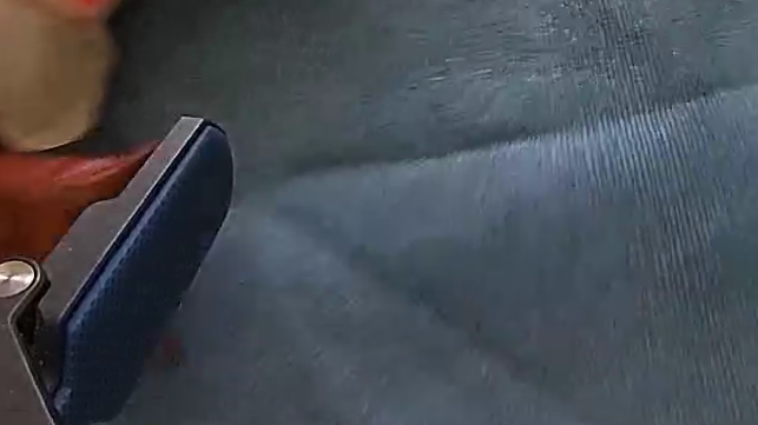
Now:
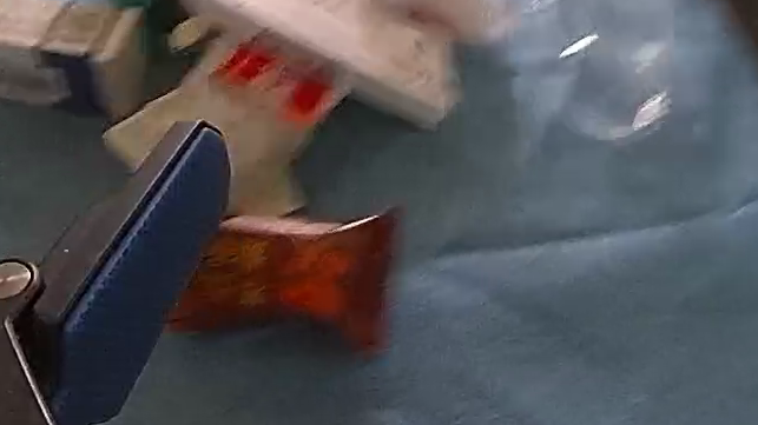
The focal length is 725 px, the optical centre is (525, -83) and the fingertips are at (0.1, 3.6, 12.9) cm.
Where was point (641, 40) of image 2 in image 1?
out of view
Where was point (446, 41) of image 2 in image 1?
out of view
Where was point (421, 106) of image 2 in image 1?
out of view
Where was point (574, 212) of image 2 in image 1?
[514, 92]
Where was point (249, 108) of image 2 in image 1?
out of view
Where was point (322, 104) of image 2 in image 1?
out of view
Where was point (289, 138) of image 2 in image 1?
[75, 24]
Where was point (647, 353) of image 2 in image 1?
[605, 357]
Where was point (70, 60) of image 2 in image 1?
out of view
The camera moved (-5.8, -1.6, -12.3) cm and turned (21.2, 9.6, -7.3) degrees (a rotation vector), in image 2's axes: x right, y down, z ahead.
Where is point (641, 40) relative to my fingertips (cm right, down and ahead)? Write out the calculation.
In image 1: out of view, so can't triangulate
Estimated depth ≈ 37.2 cm
Right of the camera ≈ 6.1 cm
Down from the camera ≈ 6.5 cm
From the fingertips = (right, down, depth) - fingertips = (6.1, 6.5, 37.2) - (0.1, 3.6, 12.9) = (6.0, 2.9, 24.3) cm
Between the fingers? no
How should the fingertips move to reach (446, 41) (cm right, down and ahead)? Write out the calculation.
In image 1: out of view, so can't triangulate
Estimated depth ≈ 33.1 cm
Right of the camera ≈ -3.7 cm
Down from the camera ≈ 5.8 cm
From the fingertips = (right, down, depth) - fingertips = (-3.7, 5.8, 33.1) - (0.1, 3.6, 12.9) = (-3.8, 2.2, 20.2) cm
Between the fingers? no
